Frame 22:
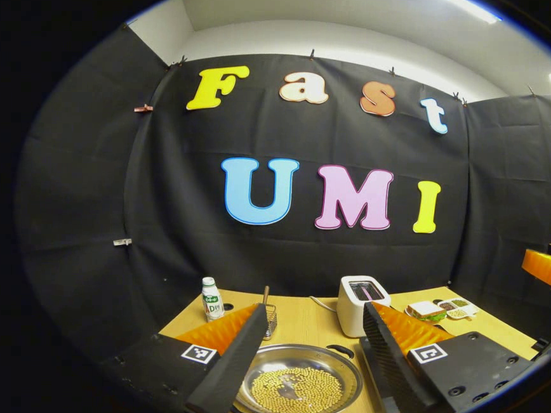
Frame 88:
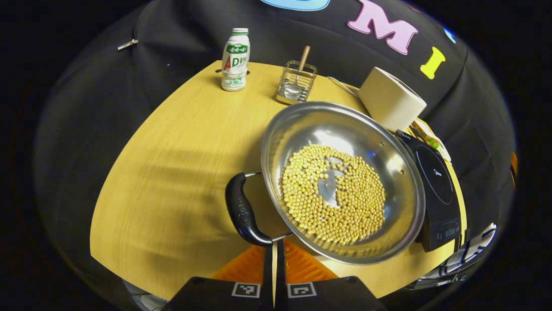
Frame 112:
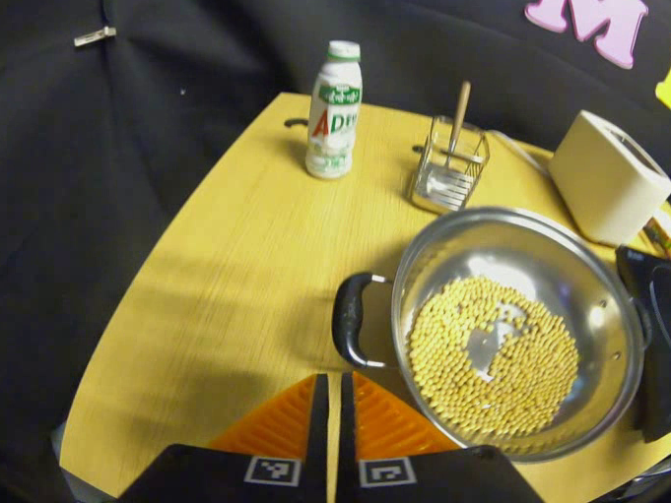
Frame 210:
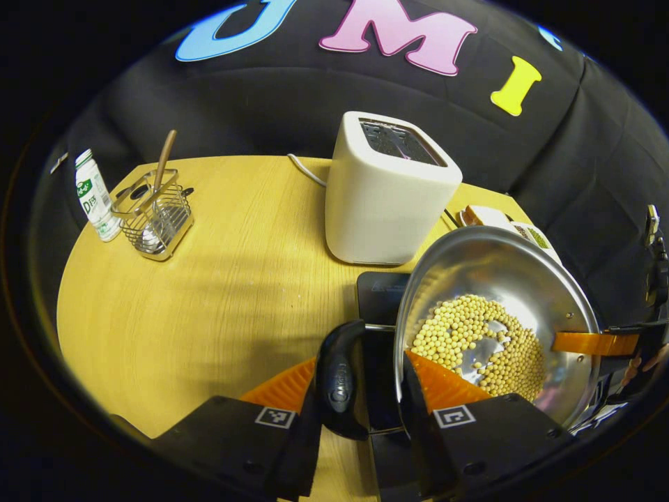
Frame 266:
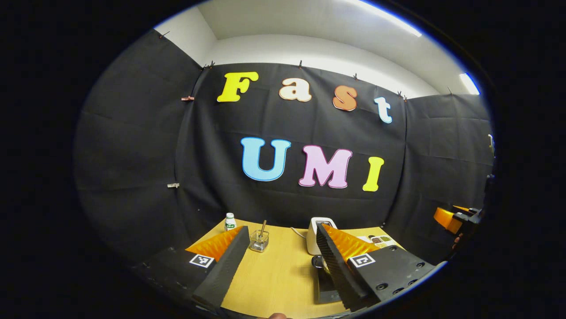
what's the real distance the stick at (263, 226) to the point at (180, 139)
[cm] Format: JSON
{"estimate_cm": 92.1}

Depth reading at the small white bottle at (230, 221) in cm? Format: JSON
{"estimate_cm": 60.6}

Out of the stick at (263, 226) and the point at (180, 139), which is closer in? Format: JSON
{"estimate": "stick at (263, 226)"}

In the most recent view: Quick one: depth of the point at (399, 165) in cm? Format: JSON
{"estimate_cm": 90.4}

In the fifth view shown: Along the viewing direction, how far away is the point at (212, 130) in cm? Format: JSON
{"estimate_cm": 93.4}

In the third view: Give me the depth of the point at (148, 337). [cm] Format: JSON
{"estimate_cm": 23.2}

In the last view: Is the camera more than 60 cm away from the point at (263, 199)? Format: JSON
{"estimate": true}

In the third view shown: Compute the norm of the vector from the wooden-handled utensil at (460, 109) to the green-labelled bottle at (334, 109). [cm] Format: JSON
{"estimate_cm": 18.1}

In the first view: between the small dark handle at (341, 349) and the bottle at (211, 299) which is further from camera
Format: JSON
{"estimate": "bottle"}

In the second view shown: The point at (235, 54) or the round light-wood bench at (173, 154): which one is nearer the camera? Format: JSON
{"estimate": "round light-wood bench at (173, 154)"}

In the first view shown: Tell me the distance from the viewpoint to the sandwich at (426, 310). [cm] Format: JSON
{"estimate_cm": 44.7}

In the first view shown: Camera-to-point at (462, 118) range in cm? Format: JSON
{"estimate_cm": 76.0}

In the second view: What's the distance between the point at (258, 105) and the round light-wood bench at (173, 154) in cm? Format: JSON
{"estimate_cm": 21.9}

